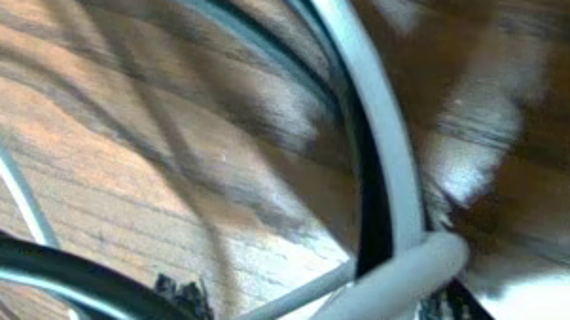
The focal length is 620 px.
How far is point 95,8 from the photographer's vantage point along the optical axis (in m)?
0.11

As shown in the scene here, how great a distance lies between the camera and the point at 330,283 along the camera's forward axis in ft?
0.38

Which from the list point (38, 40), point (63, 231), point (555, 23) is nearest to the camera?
point (555, 23)

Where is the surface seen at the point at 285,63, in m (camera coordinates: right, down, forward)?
(0.000, -0.015, 0.095)

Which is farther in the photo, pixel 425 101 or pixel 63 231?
pixel 63 231

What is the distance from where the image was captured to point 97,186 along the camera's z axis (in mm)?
137

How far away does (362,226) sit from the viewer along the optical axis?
9.6 centimetres

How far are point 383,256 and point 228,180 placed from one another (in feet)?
0.11

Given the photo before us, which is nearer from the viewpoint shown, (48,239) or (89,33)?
(89,33)

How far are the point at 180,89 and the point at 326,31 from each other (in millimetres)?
36

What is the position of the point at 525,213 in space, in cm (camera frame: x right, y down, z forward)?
(3.5, 0.8, 8.7)

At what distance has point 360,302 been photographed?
77mm

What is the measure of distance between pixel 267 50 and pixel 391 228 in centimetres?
3.3

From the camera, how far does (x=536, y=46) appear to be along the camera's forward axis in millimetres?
74

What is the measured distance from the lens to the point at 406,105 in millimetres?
88

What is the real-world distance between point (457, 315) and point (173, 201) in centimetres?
6.4

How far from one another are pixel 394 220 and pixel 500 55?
0.03 meters

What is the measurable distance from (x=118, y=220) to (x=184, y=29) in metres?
0.06

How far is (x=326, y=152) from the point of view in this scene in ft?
0.33

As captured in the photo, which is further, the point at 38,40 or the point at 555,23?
the point at 38,40

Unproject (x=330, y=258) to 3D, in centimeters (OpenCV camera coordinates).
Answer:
(0.8, 1.7, 11.2)

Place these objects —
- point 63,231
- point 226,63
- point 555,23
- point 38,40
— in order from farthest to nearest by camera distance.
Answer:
point 63,231, point 38,40, point 226,63, point 555,23

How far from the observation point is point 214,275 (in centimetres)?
13.1
